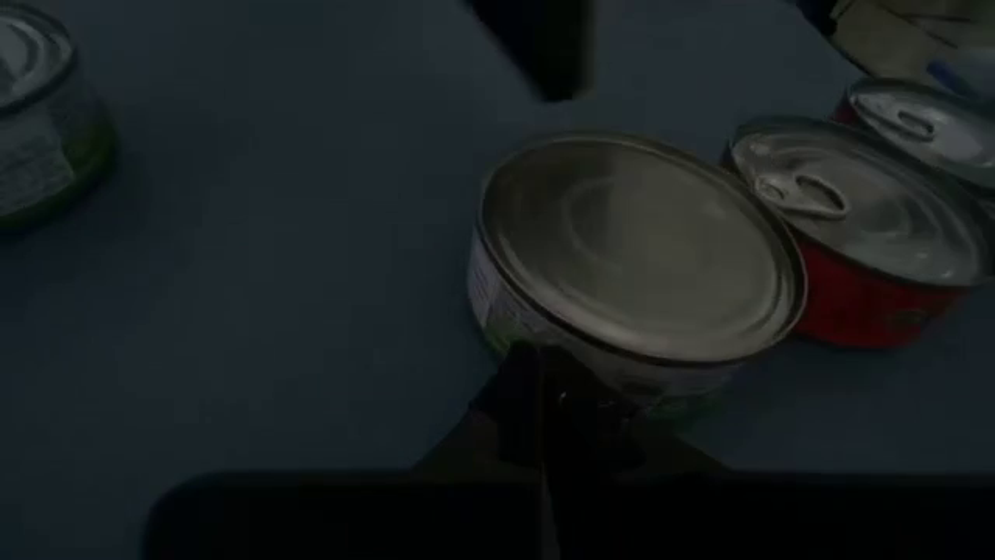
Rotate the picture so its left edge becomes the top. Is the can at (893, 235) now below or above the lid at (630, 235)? below
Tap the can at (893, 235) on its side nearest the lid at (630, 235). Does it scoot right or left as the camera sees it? right
